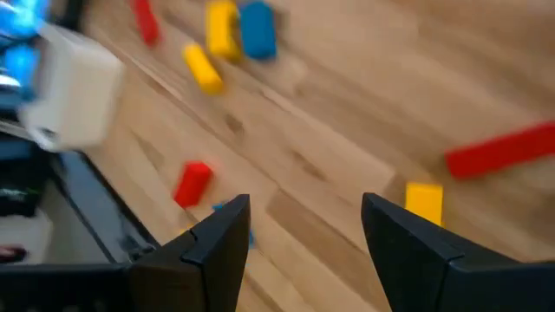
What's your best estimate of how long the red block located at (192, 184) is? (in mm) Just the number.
69

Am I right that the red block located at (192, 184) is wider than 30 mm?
Yes.

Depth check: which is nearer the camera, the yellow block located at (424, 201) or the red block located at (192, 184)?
yellow block

